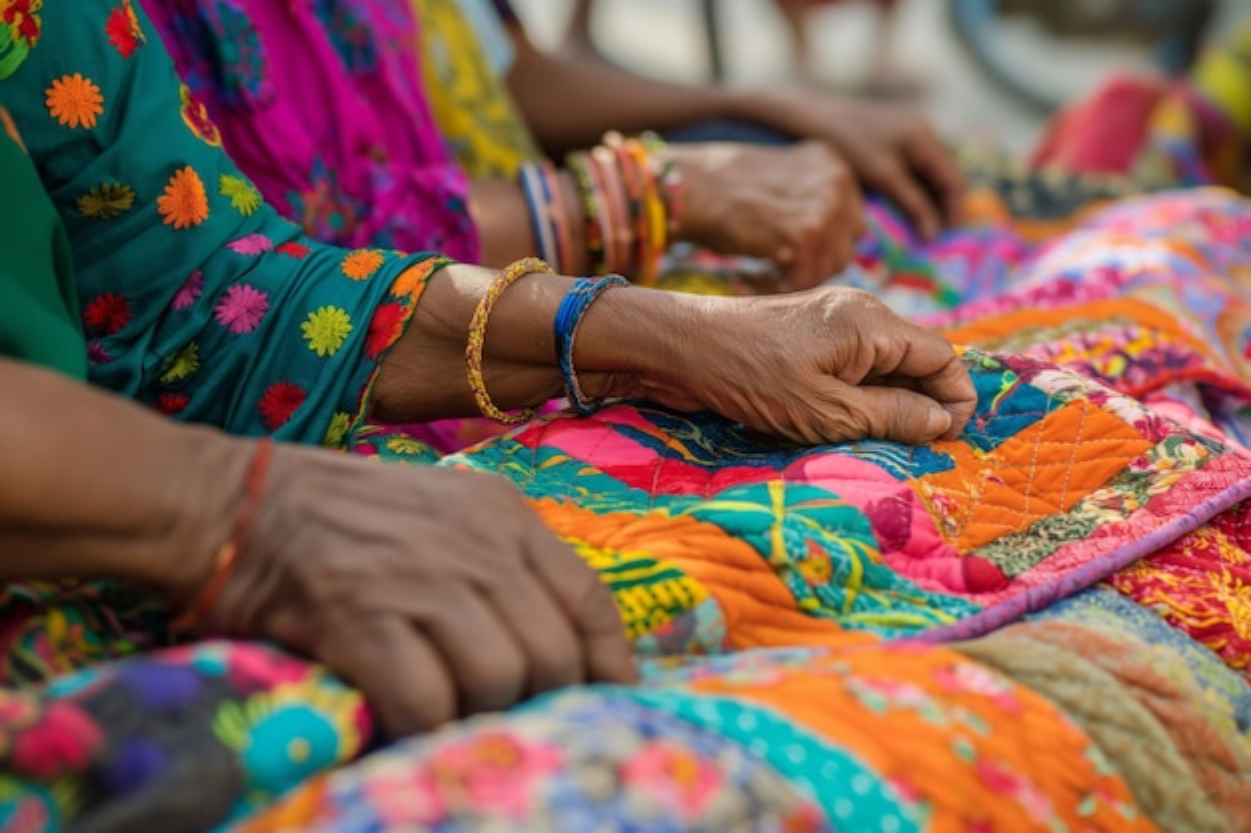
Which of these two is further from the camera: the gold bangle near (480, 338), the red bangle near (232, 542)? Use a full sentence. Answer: Looking at the gold bangle near (480, 338) and the red bangle near (232, 542), the one further back is the gold bangle.
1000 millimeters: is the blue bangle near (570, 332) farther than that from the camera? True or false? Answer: False
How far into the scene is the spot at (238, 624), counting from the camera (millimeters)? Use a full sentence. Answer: From the lens, the spot at (238, 624) is about 616 millimeters away.
